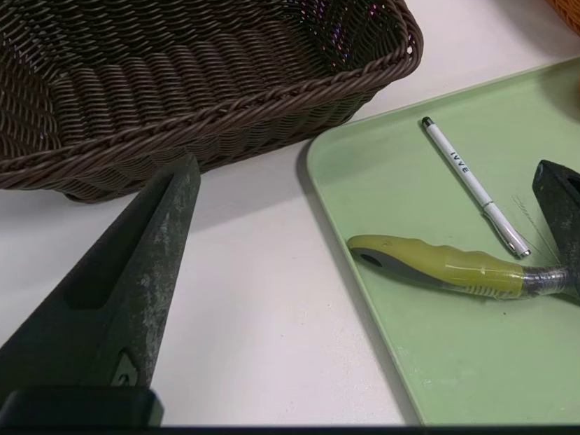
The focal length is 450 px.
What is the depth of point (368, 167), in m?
0.364
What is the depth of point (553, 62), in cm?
42.3
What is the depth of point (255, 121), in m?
0.270
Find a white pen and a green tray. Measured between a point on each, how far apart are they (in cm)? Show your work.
White pen: at (509, 236), depth: about 33.2 cm
Green tray: at (500, 360), depth: about 29.4 cm
Offset across the image: about 8.0 cm
Depth offset = 33.2 - 29.4 = 3.8 cm
Distance = sqrt(offset across the image^2 + depth offset^2) = sqrt(8.0^2 + 3.8^2) = 8.9 cm
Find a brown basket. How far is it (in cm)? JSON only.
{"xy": [130, 48], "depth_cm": 39.5}
